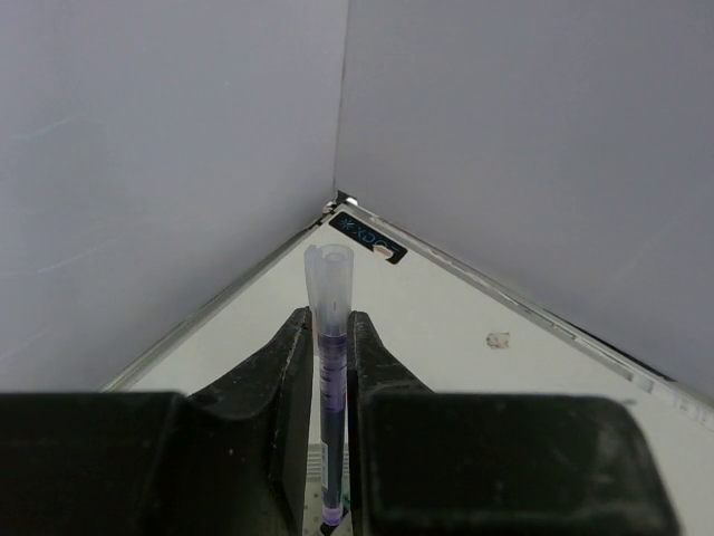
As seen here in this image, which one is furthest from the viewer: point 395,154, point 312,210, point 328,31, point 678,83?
point 312,210

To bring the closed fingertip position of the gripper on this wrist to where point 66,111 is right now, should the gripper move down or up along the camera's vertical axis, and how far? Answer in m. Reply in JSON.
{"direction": "up", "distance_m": 0.123}

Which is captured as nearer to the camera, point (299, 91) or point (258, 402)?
point (258, 402)

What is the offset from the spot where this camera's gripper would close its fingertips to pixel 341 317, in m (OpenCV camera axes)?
(0.003, -0.002, -0.008)

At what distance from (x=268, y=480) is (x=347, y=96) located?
0.53 m

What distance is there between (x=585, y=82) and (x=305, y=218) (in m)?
0.38

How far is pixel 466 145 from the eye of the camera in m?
0.48

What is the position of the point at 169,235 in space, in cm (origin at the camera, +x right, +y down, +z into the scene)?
(-17.6, -3.6, 42.7)

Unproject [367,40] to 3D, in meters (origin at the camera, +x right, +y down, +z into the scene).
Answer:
(0.021, -0.251, 0.472)

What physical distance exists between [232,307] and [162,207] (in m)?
0.14

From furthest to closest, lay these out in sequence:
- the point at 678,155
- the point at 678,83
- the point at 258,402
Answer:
the point at 678,155
the point at 678,83
the point at 258,402

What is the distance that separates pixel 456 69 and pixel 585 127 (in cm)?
13.4

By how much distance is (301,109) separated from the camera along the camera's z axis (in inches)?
19.35

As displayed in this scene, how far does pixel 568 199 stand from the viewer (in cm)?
45.0

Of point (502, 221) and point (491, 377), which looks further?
point (502, 221)

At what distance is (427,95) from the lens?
1.545 feet

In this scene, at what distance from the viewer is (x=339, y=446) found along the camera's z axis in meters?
0.17

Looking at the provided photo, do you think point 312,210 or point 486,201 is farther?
point 312,210

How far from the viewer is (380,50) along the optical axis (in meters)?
0.47

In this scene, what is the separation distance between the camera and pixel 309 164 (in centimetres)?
56.6

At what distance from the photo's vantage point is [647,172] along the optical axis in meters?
0.39

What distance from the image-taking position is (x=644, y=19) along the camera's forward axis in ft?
1.07

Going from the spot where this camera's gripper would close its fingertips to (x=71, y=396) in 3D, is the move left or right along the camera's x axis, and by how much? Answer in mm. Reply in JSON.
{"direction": "left", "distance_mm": 17}

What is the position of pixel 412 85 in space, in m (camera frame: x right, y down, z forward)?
(0.069, -0.203, 0.474)

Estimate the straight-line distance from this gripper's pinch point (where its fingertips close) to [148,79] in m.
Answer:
0.28

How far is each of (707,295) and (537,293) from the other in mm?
171

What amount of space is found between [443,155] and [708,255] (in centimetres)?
27.5
